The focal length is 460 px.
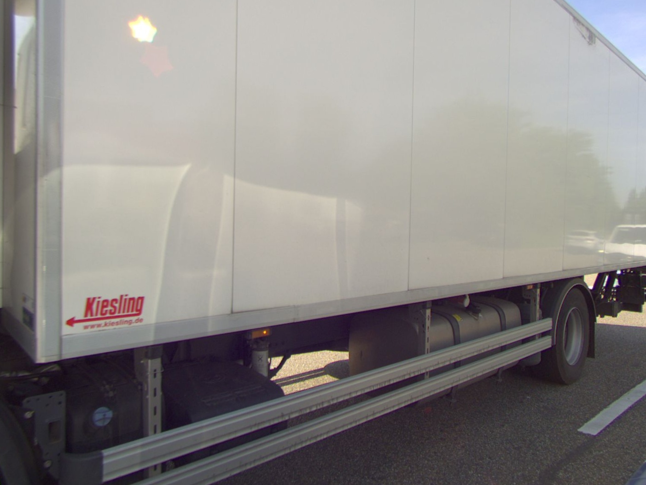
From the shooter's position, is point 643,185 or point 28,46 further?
point 643,185

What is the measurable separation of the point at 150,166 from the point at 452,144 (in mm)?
2108

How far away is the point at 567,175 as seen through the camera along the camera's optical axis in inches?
177

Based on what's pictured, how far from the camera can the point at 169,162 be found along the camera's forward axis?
1645 mm

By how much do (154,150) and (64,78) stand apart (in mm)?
356

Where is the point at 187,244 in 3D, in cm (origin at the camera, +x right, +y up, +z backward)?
(-50, -1, -165)

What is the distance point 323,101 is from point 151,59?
2.50 feet

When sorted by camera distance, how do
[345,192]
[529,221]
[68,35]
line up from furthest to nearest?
[529,221]
[345,192]
[68,35]

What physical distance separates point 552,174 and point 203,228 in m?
3.55

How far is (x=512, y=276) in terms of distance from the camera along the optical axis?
379 centimetres

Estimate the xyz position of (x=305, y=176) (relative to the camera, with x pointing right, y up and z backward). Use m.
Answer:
(-0.08, 0.29, -2.06)

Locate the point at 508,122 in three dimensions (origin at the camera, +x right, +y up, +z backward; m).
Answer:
(1.42, 0.89, -3.62)

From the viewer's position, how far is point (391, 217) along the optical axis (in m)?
2.67

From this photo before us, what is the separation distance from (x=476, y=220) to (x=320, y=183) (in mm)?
1639

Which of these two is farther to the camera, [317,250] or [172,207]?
[317,250]

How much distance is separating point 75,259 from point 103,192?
8.9 inches

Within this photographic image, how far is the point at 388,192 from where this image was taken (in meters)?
2.66

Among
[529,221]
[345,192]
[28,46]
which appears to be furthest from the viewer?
[529,221]

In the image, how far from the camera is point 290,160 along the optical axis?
78.6 inches

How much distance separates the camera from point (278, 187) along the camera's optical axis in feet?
6.71

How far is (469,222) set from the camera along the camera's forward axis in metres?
3.28

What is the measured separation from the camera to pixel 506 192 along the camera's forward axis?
363 cm
